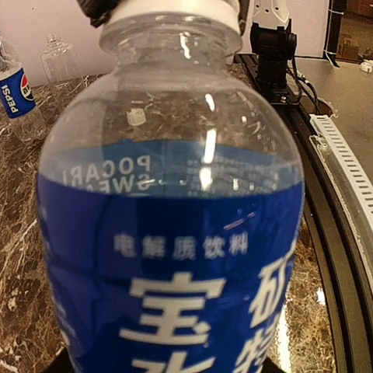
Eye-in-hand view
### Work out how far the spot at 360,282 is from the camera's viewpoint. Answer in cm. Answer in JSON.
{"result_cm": 23}

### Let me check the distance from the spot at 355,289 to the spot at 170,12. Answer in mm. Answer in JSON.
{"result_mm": 291}

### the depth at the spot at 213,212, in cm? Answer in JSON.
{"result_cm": 5}

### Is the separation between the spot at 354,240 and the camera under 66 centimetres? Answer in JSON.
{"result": true}

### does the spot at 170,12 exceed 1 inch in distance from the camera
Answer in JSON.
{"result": true}

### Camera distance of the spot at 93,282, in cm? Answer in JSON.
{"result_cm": 5}

